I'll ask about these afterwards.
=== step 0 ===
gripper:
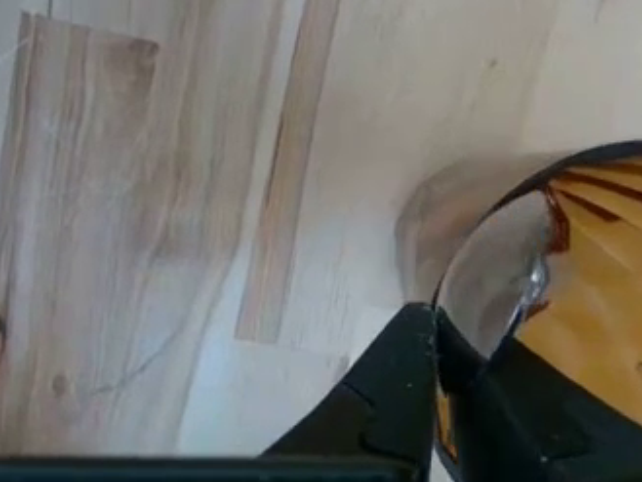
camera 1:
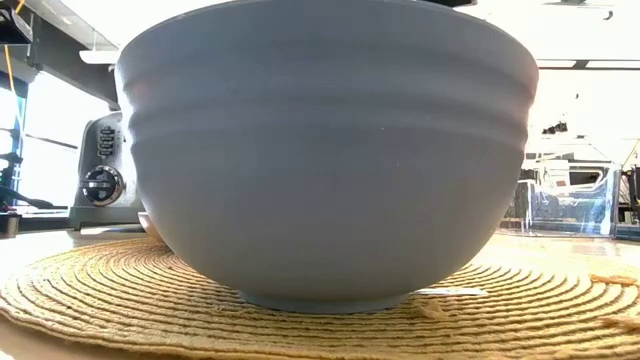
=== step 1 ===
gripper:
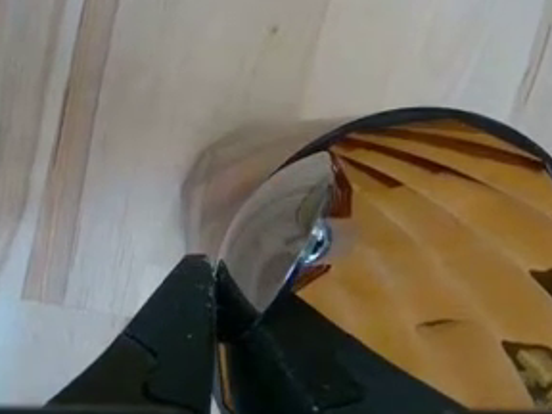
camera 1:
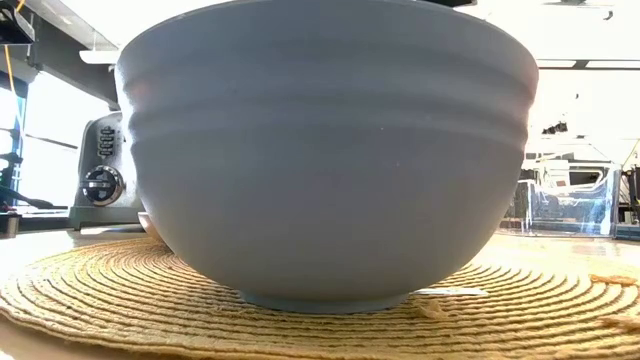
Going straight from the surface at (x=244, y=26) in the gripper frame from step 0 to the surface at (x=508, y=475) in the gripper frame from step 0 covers 194 millimetres.
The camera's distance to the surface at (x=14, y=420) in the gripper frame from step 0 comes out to 254 millimetres.
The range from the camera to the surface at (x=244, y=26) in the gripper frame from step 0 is 227 millimetres.
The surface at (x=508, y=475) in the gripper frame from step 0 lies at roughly 69 millimetres from the camera.
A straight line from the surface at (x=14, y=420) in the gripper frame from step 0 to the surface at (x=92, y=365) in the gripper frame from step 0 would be 36 millimetres long.
